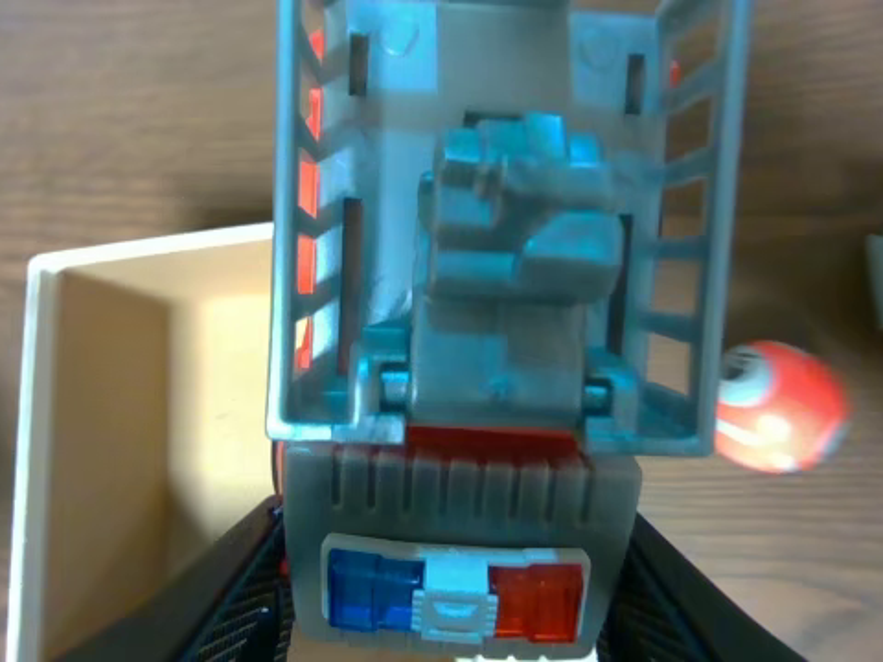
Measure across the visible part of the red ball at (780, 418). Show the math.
Physical span ~ 5.6 cm
Edges: (770, 473), (794, 346)
Span in the image = sqrt((794 - 770)**2 + (473 - 346)**2) = 129 px
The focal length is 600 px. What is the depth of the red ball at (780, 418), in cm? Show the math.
Distance from the camera = focal length * physical span / span in the image = 600 * 5.6 / 129 = 26.0 cm
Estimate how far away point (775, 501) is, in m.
0.291
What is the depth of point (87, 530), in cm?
27.3
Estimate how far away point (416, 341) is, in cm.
6.9
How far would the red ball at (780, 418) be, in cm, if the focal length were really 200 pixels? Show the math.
Distance from the camera = focal length * physical span / span in the image = 200 * 5.6 / 129 = 8.7 cm
